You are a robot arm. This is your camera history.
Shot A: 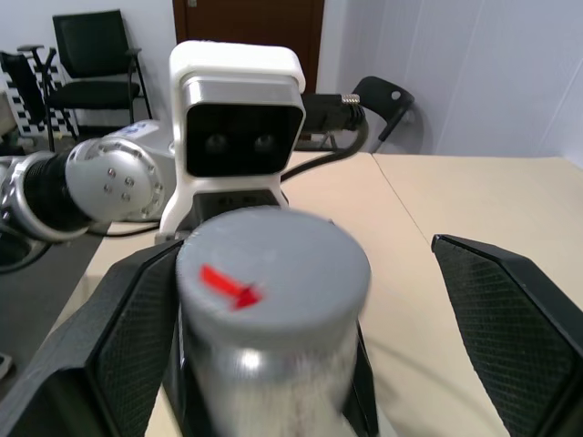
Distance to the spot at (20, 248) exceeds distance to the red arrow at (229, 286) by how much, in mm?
Seen from the camera, the spot at (20, 248) lies further off than the red arrow at (229, 286) by about 181 millimetres.

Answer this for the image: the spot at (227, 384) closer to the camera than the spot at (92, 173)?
yep

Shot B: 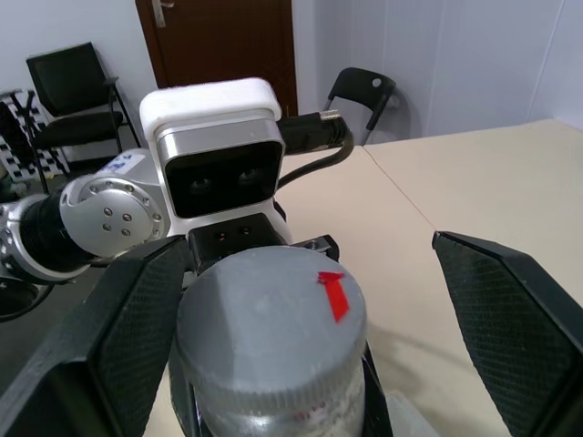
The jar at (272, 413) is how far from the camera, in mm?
The range from the camera to the jar at (272, 413) is 68 millimetres.

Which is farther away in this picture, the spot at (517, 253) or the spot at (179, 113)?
Given the spot at (517, 253) and the spot at (179, 113), the farther one from the lens is the spot at (179, 113).

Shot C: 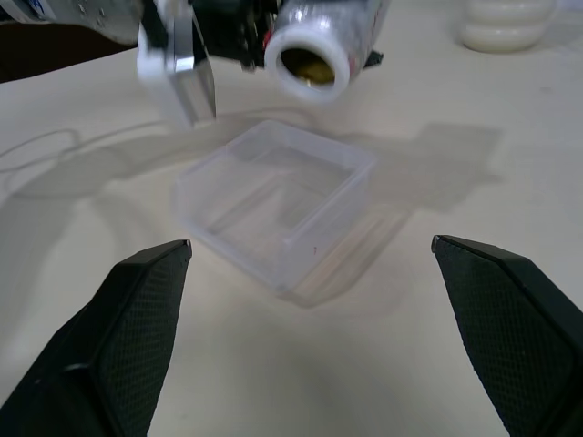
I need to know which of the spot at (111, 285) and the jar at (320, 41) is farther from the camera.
Between the spot at (111, 285) and the jar at (320, 41), the more distant from the lens is the jar at (320, 41).

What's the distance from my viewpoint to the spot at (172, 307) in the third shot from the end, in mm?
The spot at (172, 307) in the third shot from the end lies at roughly 79 millimetres from the camera.

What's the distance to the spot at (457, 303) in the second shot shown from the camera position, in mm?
The camera sees the spot at (457, 303) in the second shot shown at a depth of 90 millimetres.

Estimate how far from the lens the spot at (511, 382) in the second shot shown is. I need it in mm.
From where the picture was taken, the spot at (511, 382) in the second shot shown is about 70 millimetres away.

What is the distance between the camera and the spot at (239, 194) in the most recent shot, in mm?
Relative to the camera, the spot at (239, 194) in the most recent shot sits at a depth of 298 millimetres.

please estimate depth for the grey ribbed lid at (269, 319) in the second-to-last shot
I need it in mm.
By my estimate, the grey ribbed lid at (269, 319) in the second-to-last shot is 78 millimetres from the camera.

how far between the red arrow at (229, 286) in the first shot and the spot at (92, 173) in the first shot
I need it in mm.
The direct distance between the red arrow at (229, 286) in the first shot and the spot at (92, 173) in the first shot works out to 182 millimetres.

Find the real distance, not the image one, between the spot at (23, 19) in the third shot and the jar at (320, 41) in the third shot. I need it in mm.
Going straight from the spot at (23, 19) in the third shot to the jar at (320, 41) in the third shot covers 222 millimetres.

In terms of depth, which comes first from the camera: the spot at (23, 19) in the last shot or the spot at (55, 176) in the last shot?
Checking the spot at (23, 19) in the last shot against the spot at (55, 176) in the last shot, the one with less depth is the spot at (23, 19) in the last shot.

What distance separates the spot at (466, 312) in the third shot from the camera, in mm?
From where the picture was taken, the spot at (466, 312) in the third shot is about 86 millimetres away.

